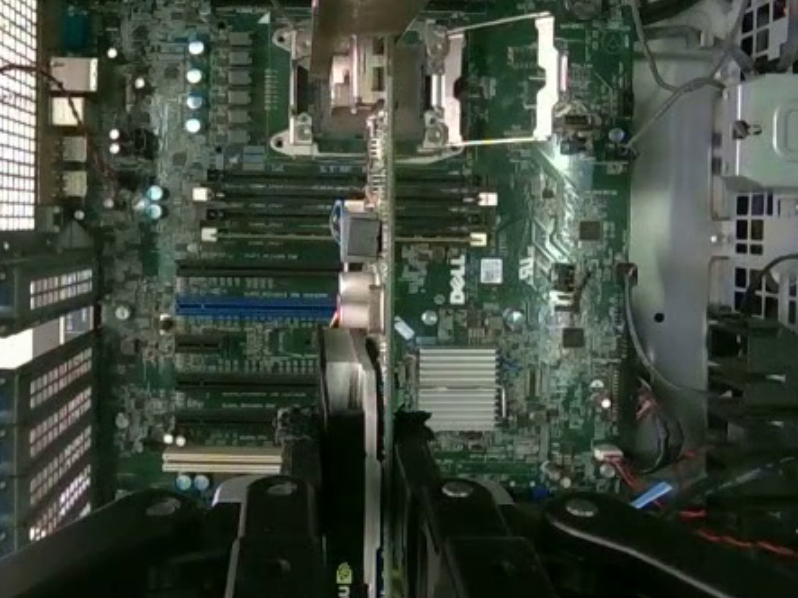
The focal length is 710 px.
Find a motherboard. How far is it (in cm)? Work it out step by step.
Pixel: (217, 220)
Edge pixels: (69, 211), (627, 208)
Span in the image = sqrt((627 - 69)^2 + (211 - 208)^2) = 558 px
True span ≈ 29.9 cm
Distance from the camera = focal length * true span / span in the image = 710 * 29.9 / 558 = 38.0 cm
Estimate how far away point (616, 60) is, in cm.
38.4
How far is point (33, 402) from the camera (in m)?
0.29
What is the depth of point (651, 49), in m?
0.40
